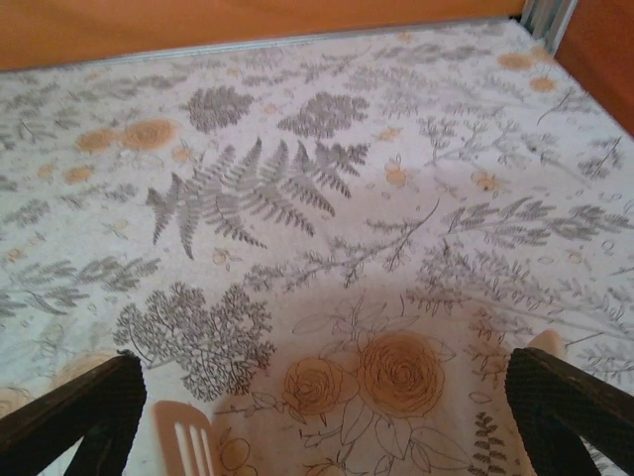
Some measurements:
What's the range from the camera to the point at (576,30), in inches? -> I'd say 14.4 inches.
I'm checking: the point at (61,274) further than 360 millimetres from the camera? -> no
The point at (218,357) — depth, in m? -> The point at (218,357) sits about 0.186 metres away.
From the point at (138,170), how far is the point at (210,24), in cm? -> My estimate is 21.7 centimetres.
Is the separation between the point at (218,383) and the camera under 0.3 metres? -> yes
